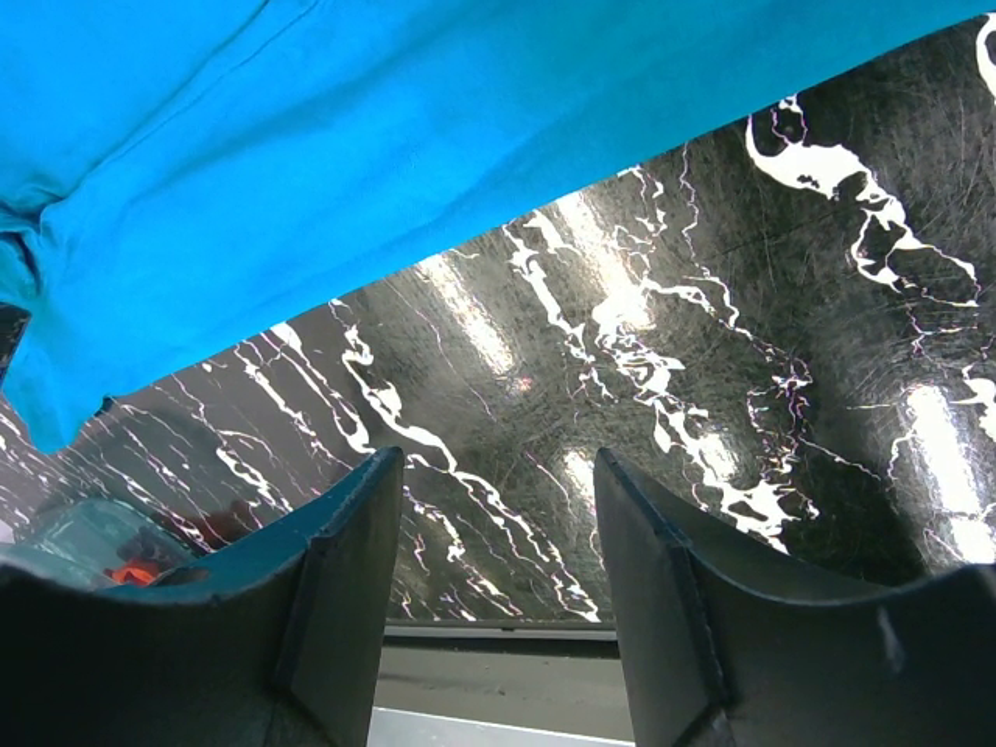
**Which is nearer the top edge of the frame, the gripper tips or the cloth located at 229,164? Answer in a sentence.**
The cloth located at 229,164 is nearer the top of the frame than the gripper tips.

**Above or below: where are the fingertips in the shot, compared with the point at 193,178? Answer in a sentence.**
In the shot, the fingertips are below the point at 193,178.

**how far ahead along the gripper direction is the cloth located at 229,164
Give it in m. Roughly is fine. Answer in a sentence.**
Projected onto the approach axis, the distance from the fingertips to the cloth located at 229,164 comes to 0.14 meters.

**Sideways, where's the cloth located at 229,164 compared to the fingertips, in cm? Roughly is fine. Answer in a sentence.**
I need to move sideways to line up with the cloth located at 229,164, and the move is 11 centimeters to the left.

